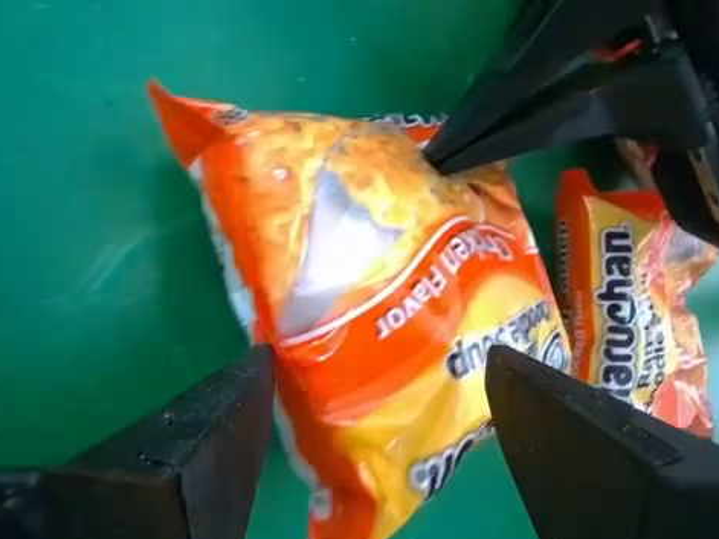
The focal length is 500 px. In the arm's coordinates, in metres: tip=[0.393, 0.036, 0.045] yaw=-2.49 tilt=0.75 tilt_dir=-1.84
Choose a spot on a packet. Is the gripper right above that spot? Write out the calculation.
Packet: at (364, 290)
Spot straight below the gripper: (362, 363)
Gap right in the image ≈ 0.003 m
Gap up in the image ≈ 0.018 m
Image right, in the arm's axes = (cos(yaw), sin(yaw)) = (cos(-2.49), sin(-2.49)) = (-0.795, -0.606)
Image up, in the arm's axes = (-sin(yaw), cos(yaw)) = (0.606, -0.795)
Move = gap right × image right + gap up × image up = 0.003 × (-0.795, -0.606) + 0.018 × (0.606, -0.795) = (0.009, -0.016) m
Target = tip + move = (0.393, 0.036) + (0.009, -0.016) = (0.402, 0.020) m
Length of the move = √(0.009² + (-0.016)²) = 0.018 m
Lined up (within 0.02 m)? 0.018 < 0.02, so yes
